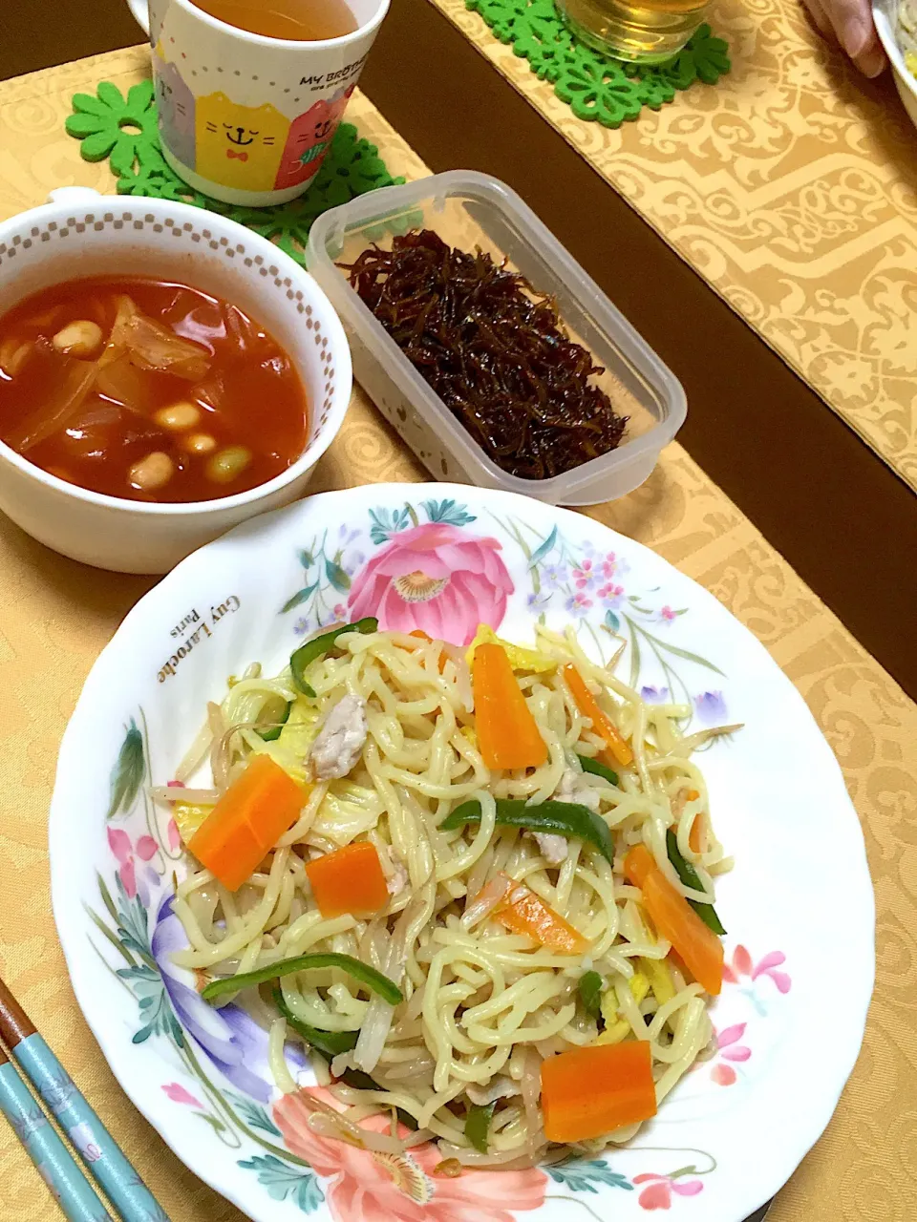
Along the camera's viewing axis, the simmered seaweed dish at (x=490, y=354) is 549 millimeters out.
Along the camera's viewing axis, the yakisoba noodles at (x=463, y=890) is 460 millimeters out.
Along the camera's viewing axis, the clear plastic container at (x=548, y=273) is 574 millimeters out.
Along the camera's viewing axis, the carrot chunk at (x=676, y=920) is 461 millimeters out.
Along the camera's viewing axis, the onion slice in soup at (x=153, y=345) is 480 millimeters out.
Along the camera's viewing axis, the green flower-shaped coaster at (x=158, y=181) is 556 millimeters out.
